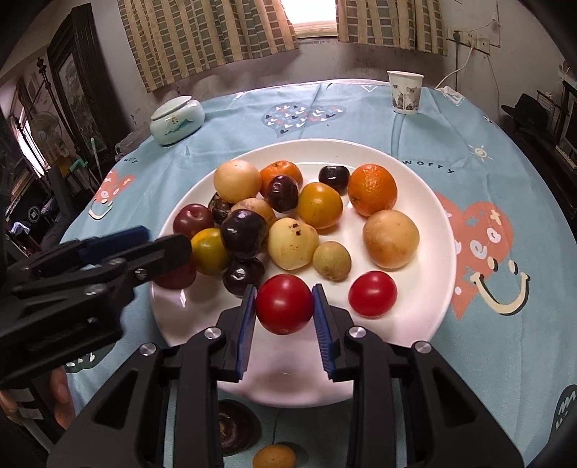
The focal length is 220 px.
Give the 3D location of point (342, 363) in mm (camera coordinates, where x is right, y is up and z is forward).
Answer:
(19, -43, 64)

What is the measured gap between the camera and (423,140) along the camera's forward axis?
0.27 metres

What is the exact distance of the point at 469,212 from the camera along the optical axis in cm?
17.4

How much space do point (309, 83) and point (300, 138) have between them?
1.095 ft

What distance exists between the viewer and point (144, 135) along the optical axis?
33.41 inches

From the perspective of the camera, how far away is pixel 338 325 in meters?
0.08

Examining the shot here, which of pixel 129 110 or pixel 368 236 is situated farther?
pixel 129 110

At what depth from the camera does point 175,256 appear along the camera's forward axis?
110mm

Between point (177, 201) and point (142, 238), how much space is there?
0.15 m

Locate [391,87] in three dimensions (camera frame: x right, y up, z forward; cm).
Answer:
(20.3, 28.6, 32.0)

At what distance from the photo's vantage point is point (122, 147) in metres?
0.77

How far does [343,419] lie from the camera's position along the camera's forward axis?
0.10m

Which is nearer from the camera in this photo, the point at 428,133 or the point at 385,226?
the point at 385,226

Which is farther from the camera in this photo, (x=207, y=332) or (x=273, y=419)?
(x=273, y=419)

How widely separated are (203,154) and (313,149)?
0.21 metres

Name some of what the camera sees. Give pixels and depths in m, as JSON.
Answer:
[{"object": "red tomato", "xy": [284, 304], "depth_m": 0.101}, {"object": "white plate", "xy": [426, 187], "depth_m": 0.166}]

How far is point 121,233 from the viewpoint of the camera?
0.13 metres

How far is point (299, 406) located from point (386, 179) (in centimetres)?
17.1
